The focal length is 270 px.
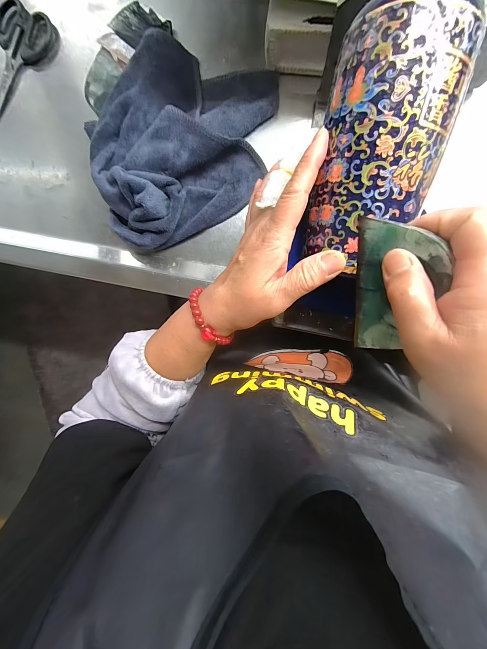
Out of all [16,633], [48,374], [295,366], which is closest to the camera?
[16,633]

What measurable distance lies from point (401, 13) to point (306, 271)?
0.146m

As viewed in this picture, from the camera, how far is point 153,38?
26.3cm

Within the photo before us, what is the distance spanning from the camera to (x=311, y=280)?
0.189 metres

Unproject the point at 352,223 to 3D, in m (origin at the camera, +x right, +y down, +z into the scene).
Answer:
(0.075, -0.069, 0.182)

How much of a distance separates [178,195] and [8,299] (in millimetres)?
1400

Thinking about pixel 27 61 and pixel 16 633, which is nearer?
pixel 16 633

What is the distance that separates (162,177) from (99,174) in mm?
67

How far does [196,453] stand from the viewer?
0.177 metres

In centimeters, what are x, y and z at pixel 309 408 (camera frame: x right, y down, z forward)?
(4.8, 6.1, 19.4)

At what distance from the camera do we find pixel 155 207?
0.272m

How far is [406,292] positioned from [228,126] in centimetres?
25.5

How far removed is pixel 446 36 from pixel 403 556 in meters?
0.267

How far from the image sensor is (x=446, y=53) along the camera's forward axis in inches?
5.81

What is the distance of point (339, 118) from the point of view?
175 mm

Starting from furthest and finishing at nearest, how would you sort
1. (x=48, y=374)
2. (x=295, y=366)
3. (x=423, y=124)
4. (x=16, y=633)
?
(x=48, y=374), (x=295, y=366), (x=423, y=124), (x=16, y=633)

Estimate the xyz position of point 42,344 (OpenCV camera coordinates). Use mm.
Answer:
(-749, 76, 988)

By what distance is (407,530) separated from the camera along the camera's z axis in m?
0.139

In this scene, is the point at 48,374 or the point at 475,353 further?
the point at 48,374

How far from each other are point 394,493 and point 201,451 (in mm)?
119

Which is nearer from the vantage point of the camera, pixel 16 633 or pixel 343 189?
pixel 16 633

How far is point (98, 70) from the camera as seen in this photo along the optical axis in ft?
1.013

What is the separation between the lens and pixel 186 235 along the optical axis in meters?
0.304
